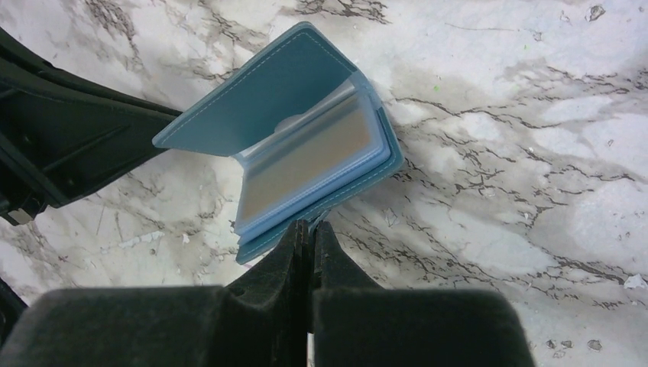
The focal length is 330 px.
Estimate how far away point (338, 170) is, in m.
0.153
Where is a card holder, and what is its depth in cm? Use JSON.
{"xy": [293, 118], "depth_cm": 20.0}
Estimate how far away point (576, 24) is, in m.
0.165
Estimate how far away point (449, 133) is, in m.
0.188
